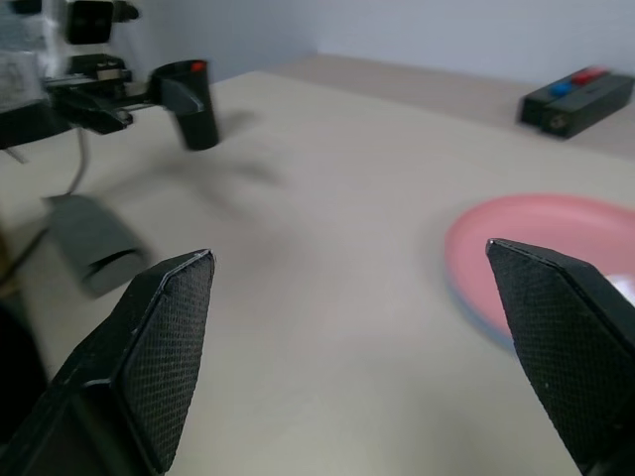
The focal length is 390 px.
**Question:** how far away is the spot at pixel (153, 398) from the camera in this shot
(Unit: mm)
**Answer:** roughly 64 mm

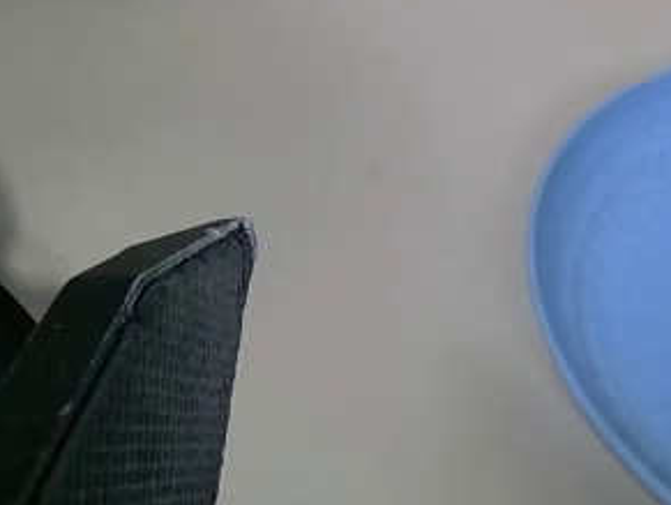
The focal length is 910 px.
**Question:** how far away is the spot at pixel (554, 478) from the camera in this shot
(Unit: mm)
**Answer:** roughly 207 mm

